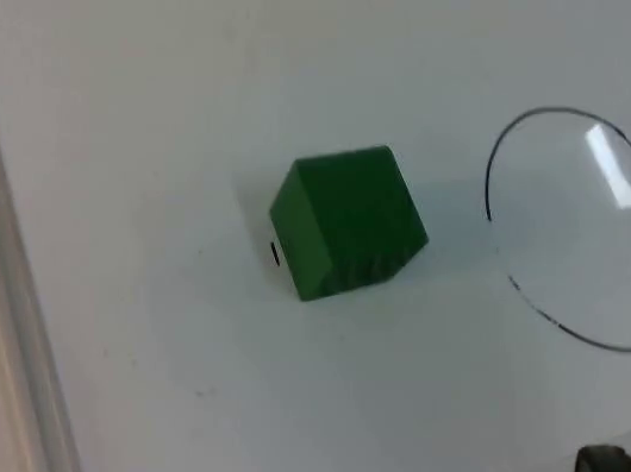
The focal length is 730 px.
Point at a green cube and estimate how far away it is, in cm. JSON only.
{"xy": [347, 222], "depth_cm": 31.7}
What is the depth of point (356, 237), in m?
0.32
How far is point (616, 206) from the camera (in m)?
0.45
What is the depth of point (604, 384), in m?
0.40
